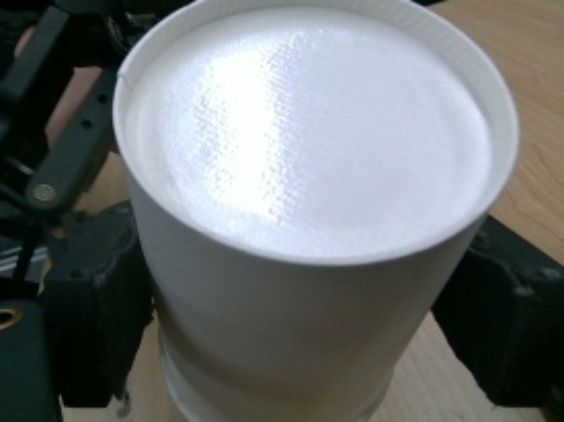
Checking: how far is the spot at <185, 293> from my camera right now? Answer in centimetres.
6.7
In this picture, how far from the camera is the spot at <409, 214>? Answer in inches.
2.5
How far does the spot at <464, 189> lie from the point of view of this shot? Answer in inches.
2.6
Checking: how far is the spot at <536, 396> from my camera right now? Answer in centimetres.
7.7
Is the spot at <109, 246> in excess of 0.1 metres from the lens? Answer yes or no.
no
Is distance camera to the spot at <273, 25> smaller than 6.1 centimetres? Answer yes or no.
no
